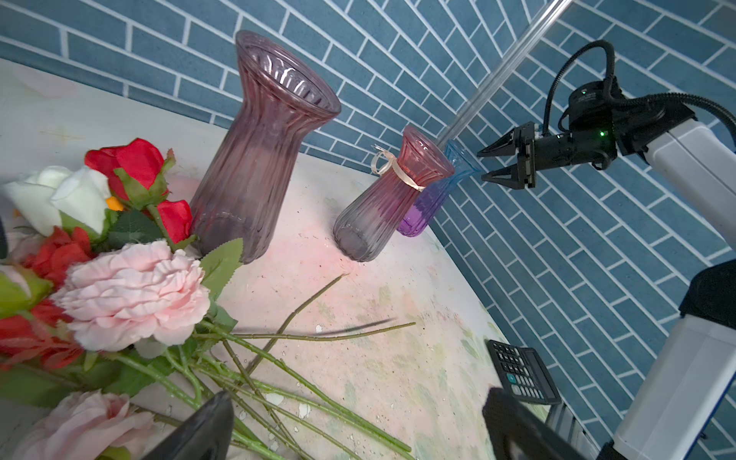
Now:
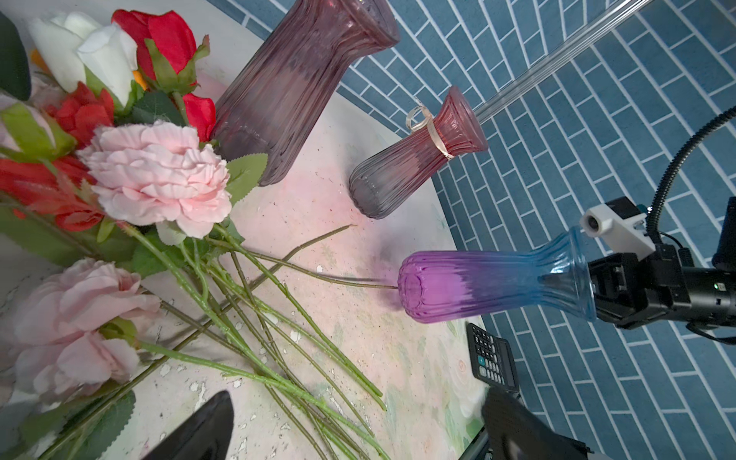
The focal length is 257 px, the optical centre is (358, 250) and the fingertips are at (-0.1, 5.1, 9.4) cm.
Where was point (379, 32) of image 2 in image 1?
[318, 111]
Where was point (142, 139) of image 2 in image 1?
[111, 267]
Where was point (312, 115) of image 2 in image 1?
[280, 189]
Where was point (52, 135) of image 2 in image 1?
[27, 286]
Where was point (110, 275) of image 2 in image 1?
[96, 405]
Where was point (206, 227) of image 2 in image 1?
[184, 331]
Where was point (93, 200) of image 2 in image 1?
[70, 337]
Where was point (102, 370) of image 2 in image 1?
out of view
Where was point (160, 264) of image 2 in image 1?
[148, 377]
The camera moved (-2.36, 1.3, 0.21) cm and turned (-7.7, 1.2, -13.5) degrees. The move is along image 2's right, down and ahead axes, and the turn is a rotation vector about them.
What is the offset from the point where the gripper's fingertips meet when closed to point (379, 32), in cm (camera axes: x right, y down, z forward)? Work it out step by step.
Same point in image 1: (318, 111)
Lens distortion: small, but non-square pixels can throw off triangulation
Depth by eye ≈ 19.9 cm
Right of the camera ≈ 1.6 cm
Down from the camera ≈ -15.8 cm
Offset = (right, down, depth) − fingertips = (1.6, -15.8, 19.9) − (-0.1, 5.1, 9.4) = (1.7, -20.9, 10.5) cm
Is that point where the fingertips would close? no
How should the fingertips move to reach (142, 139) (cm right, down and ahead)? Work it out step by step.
Same point in image 1: (111, 267)
Lens distortion: small
Without the rotation = (111, 267) rotated by (7.7, -1.2, 13.5) degrees = (104, 172)
Parallax in x = 104 − 142 = -38 px
Pixels from centre = 104 − 358 = -254 px
Depth = (focal length × move right − pixels from centre × move ahead) ÷ parallax = (257 × (-2.36) − (-254) × 0.21) ÷ (-38) = (-606.52 − (-53.34)) ÷ (-38) = -553.18 ÷ (-38) = 14.6 cm
Right of the camera ≈ -12.2 cm
Down from the camera ≈ -6.0 cm
Offset = (right, down, depth) − fingertips = (-12.2, -6.0, 14.6) − (-0.1, 5.1, 9.4) = (-12.1, -11.1, 5.2) cm
Is that point where the fingertips would close? no
